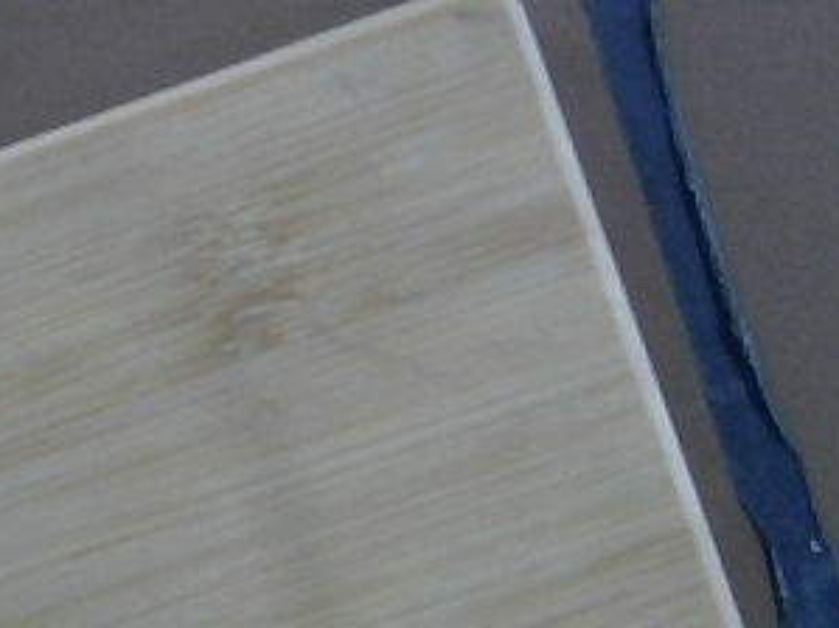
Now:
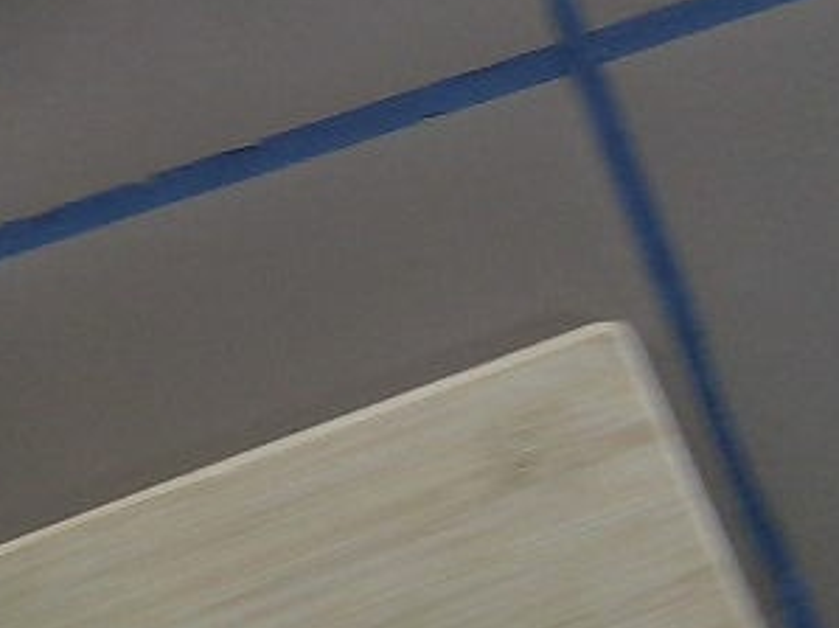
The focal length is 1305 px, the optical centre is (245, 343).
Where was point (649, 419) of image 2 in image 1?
[566, 192]
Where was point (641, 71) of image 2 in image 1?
out of view
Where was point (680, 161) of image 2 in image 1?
out of view
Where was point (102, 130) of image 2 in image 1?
out of view
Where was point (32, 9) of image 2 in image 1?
out of view
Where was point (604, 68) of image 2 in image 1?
out of view
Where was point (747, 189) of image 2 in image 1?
out of view
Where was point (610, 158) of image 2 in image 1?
out of view
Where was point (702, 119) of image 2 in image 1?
out of view
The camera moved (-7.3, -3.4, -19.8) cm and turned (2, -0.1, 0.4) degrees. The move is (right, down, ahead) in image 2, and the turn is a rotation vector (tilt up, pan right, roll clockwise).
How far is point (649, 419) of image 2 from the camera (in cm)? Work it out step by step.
Match in image 1: (566, 192)
Lens distortion: small
With the camera's turn undone = (566, 192) rotated by (-2, 0.1, -0.4) degrees = (566, 236)
Shift in y = 236 - 419 = -183 px
Pixels from centre = 236 - 343 = -107 px
Depth = (focal length * move down - pixels from centre * move ahead) / shift = (1305 * (-3.4) - (-107) * (-19.8)) / (-183) = (-4437 - 2118.6) / (-183) = -6555.6 / (-183) = 35.8 cm
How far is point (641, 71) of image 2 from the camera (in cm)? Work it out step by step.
Match in image 1: out of view, so can't triangulate
Estimated depth: about 37.5 cm
